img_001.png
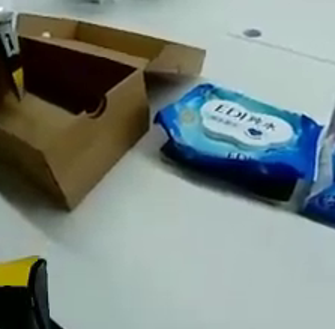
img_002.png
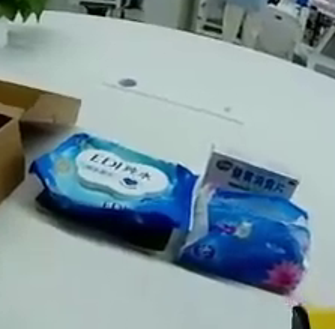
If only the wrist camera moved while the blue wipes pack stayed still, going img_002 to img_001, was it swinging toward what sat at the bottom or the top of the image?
The bottom
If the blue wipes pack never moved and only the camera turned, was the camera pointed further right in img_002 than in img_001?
Yes
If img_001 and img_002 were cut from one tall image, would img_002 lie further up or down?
Up
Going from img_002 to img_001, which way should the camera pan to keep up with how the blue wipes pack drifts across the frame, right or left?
Right
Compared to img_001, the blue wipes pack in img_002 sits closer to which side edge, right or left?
Left
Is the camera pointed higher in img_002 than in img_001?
Yes
